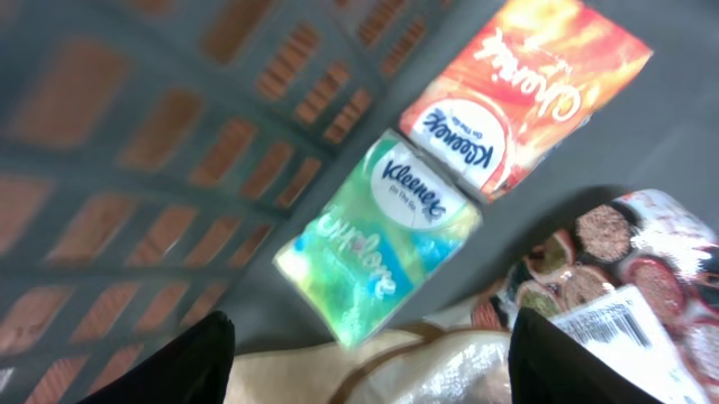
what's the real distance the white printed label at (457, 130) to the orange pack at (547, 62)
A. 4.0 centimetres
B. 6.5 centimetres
A
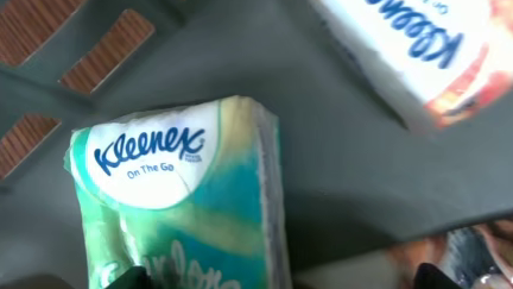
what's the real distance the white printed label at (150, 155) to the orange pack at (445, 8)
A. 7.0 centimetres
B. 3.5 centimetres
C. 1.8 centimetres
A
